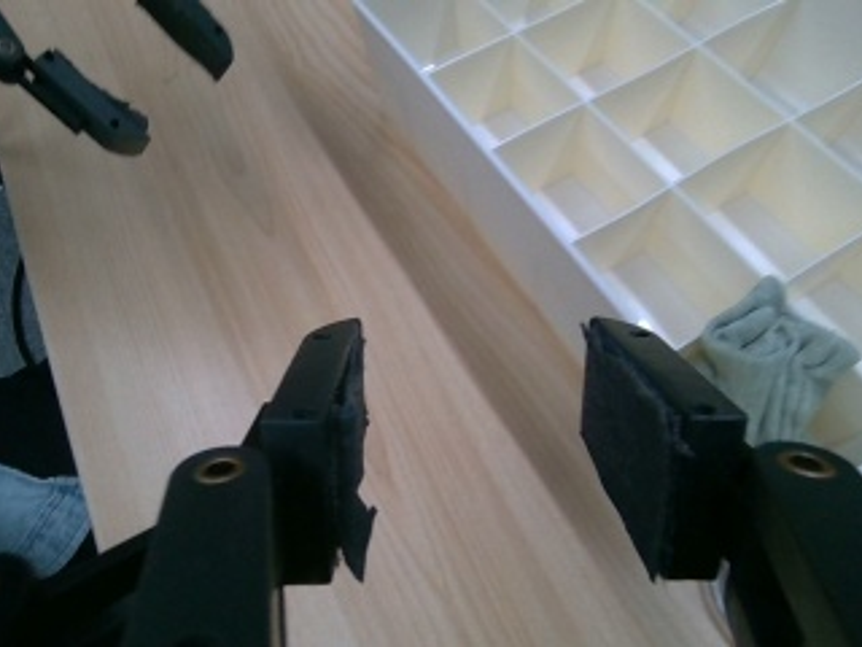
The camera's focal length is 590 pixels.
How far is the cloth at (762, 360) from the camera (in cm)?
20.1
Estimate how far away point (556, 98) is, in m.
0.281
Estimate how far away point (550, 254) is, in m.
0.213
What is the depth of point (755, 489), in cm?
6.5
